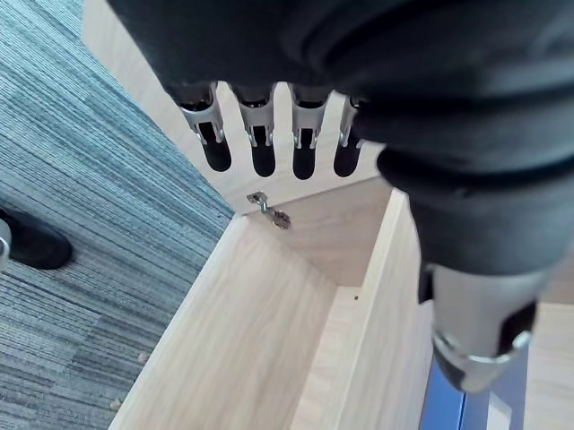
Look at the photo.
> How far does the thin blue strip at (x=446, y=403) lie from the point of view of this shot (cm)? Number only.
26.9
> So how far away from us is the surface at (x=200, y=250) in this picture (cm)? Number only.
61.7
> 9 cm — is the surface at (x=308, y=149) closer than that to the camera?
no
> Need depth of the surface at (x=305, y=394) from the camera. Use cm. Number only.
64.7
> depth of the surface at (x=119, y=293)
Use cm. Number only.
51.6
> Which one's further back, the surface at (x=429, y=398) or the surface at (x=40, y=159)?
surface at (x=40, y=159)
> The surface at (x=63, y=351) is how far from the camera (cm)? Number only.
45.6
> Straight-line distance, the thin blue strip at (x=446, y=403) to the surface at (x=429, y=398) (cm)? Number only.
1.5
